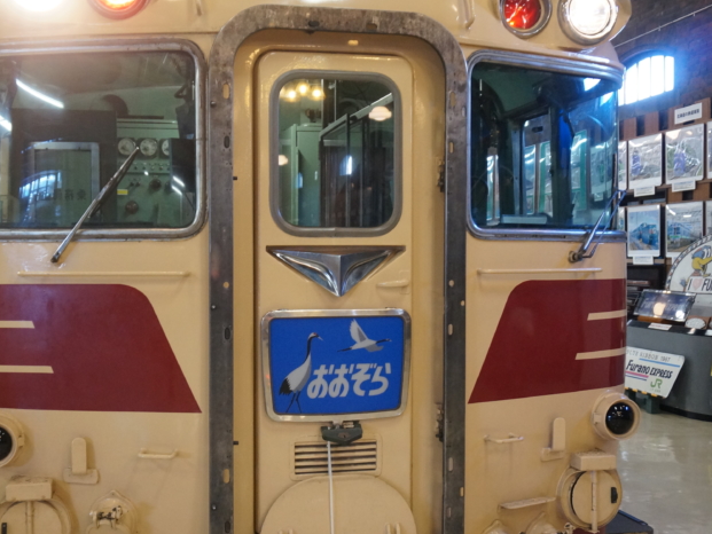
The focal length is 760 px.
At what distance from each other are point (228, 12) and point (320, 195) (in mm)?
771

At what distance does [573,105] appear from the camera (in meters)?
3.37

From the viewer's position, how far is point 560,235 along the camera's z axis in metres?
3.31

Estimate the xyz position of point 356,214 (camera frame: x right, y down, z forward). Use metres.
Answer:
(0.00, -0.20, 3.00)

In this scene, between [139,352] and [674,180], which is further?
[674,180]

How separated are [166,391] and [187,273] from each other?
0.46 m

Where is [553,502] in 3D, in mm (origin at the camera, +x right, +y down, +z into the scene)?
(836, 1008, 3316)

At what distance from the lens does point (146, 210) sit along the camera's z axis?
2852 mm

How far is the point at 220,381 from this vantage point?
2824 millimetres

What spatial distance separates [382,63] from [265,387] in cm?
135

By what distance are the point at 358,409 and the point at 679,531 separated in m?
2.78

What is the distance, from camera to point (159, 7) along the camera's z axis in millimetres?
2829

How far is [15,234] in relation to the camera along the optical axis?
2785mm

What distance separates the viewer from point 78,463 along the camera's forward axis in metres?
2.77

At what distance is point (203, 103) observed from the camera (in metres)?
2.83

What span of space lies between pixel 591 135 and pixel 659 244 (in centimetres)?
930

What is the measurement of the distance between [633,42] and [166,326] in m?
11.8

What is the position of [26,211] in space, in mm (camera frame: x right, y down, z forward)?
(-1270, -215, 2834)

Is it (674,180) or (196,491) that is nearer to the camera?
(196,491)

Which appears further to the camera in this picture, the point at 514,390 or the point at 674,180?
the point at 674,180
